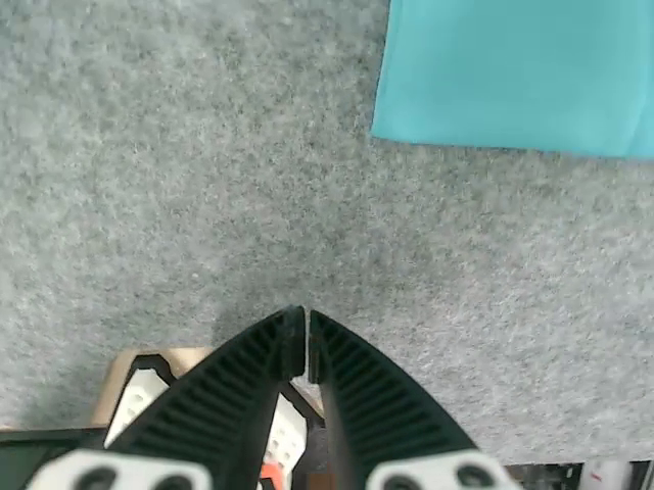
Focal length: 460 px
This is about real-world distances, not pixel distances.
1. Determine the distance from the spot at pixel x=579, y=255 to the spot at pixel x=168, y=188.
About 194 millimetres
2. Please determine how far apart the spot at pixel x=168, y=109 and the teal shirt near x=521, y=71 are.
About 146 millimetres
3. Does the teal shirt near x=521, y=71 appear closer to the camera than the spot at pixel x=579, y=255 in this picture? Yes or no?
Yes
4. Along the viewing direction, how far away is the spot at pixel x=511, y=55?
About 184 millimetres
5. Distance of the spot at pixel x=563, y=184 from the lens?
About 205 millimetres
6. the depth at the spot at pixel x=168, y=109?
About 194 millimetres
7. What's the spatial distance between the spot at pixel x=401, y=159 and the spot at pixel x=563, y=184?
About 73 millimetres
